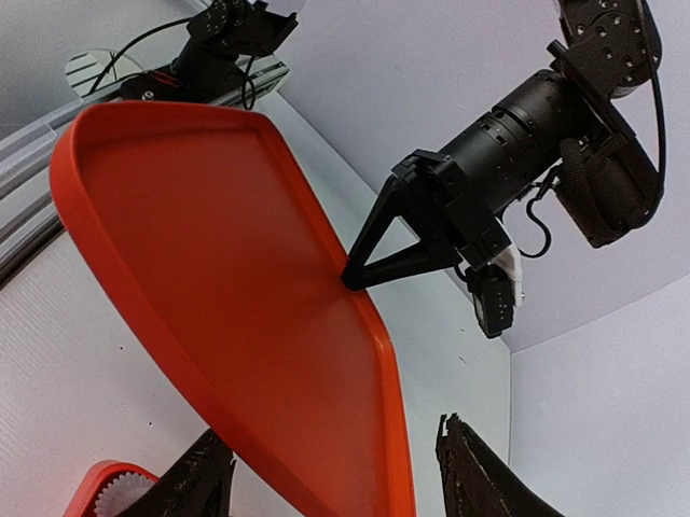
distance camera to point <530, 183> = 218 millimeters
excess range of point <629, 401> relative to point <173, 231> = 382 millimeters
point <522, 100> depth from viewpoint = 204 millimeters
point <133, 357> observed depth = 244 millimeters
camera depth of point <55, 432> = 178 millimeters
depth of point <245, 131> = 198 millimeters
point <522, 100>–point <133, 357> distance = 327 millimeters
